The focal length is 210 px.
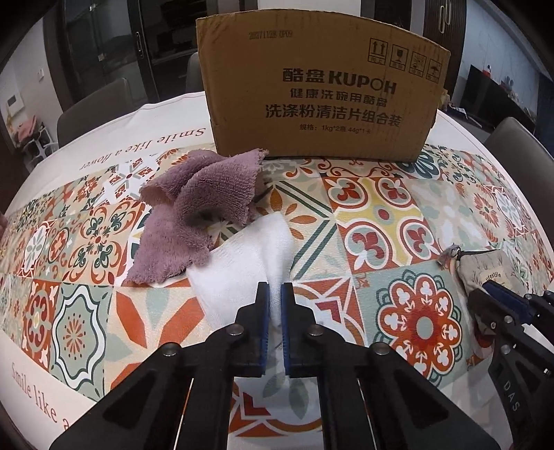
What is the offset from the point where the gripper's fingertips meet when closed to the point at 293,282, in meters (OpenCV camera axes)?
(0.012, -0.004, 0.004)

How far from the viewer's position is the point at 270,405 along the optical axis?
90 mm

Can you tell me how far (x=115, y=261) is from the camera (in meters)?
0.146

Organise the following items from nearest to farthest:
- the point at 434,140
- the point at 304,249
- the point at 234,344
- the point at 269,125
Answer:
the point at 234,344, the point at 304,249, the point at 269,125, the point at 434,140

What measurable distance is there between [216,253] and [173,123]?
0.292 metres

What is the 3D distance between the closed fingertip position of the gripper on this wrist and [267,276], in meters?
0.010

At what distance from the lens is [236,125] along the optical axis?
0.174m

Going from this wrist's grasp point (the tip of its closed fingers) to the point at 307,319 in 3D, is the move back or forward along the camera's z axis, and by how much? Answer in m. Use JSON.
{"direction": "back", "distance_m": 0.041}

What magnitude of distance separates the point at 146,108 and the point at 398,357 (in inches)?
24.35

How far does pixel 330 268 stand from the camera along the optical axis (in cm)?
13.9

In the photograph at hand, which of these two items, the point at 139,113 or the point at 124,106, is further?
the point at 124,106

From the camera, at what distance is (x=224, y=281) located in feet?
0.435

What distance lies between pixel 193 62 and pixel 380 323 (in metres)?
0.671

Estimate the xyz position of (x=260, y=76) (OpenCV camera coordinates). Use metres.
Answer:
(-0.011, -0.128, 0.137)

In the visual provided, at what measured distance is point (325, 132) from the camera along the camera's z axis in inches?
7.17

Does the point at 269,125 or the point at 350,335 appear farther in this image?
the point at 269,125

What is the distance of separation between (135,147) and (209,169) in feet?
0.825

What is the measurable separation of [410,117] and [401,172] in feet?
0.215

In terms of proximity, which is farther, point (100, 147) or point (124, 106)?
point (124, 106)

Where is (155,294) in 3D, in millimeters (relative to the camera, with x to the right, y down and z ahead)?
(-85, 42, 130)

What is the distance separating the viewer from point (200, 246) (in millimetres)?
139

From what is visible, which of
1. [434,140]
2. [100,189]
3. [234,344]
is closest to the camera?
[234,344]

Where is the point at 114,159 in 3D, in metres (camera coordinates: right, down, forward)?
(-0.257, -0.123, 0.255)

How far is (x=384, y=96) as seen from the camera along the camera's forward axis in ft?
0.473

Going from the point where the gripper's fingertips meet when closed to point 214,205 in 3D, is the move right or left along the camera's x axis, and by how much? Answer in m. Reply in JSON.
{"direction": "left", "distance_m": 0.040}

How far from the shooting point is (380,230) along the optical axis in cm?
15.6

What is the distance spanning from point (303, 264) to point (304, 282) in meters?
0.013
